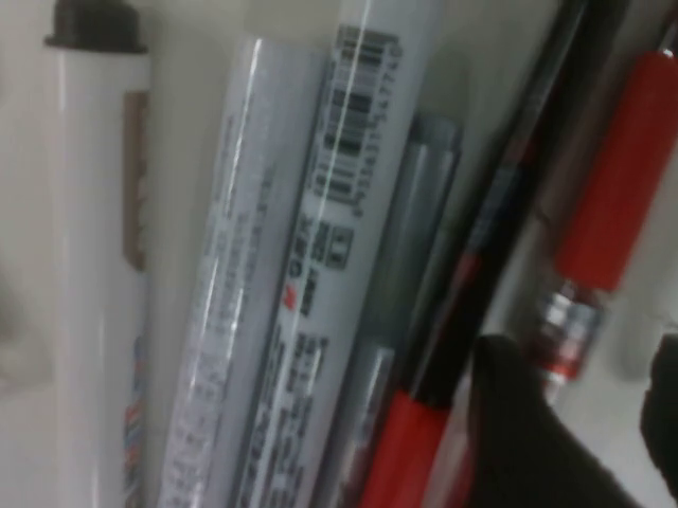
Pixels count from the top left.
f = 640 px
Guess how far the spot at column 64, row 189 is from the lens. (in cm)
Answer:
Approx. 11.1 cm
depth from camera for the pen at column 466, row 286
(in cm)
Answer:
Approx. 12.0 cm
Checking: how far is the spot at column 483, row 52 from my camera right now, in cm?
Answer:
Approx. 11.8 cm
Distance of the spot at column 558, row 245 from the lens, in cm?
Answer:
Approx. 12.4 cm
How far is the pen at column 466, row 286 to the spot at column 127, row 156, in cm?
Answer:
Approx. 6.6 cm
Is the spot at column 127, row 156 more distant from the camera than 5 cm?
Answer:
Yes
